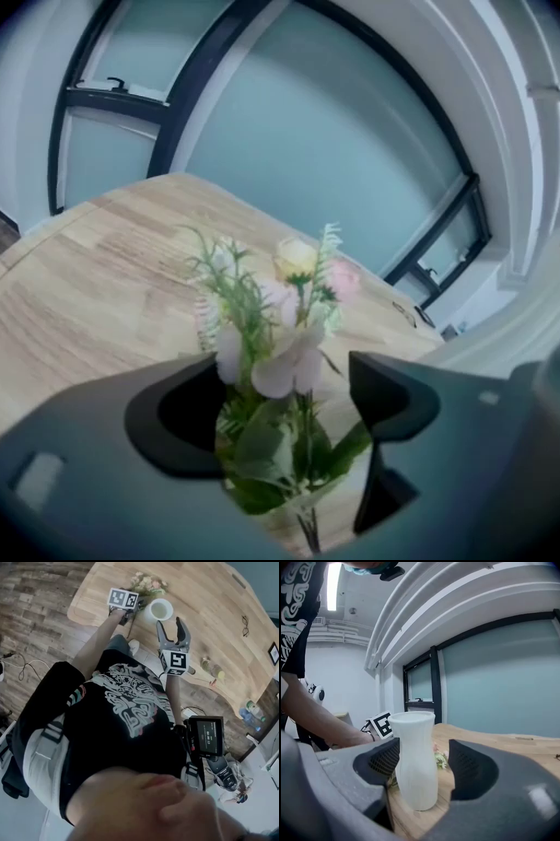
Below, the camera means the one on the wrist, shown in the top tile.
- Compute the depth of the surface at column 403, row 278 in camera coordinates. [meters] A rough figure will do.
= 1.36
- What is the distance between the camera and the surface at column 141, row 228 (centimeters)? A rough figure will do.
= 20
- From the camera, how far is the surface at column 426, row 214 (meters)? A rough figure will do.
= 0.93
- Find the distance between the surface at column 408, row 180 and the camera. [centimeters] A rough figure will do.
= 78
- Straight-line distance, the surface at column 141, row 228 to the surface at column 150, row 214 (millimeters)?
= 47
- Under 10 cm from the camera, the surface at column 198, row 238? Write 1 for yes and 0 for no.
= 0
